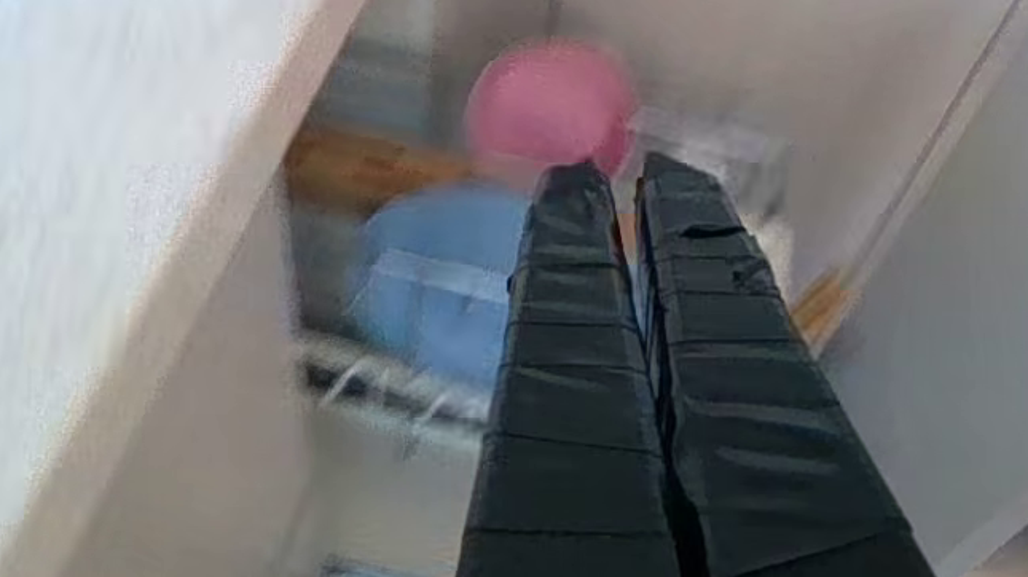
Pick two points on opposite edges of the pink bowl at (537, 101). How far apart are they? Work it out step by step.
Actual span ≈ 11.5 cm
Opposite edges: (470, 93), (633, 114)
Span in pixels = √((633 − 470)² + (114 − 93)²) = 164 px
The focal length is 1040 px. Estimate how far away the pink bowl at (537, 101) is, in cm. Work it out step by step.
Depth = focal length × actual span / span in pixels = 1040 × 11.5 / 164 = 72.9 cm
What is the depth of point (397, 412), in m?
0.820
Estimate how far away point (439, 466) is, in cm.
85.8
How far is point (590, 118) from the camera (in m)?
0.728
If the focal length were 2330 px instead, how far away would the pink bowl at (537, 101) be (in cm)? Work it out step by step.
Depth = focal length × actual span / span in pixels = 2330 × 11.5 / 164 = 163.4 cm
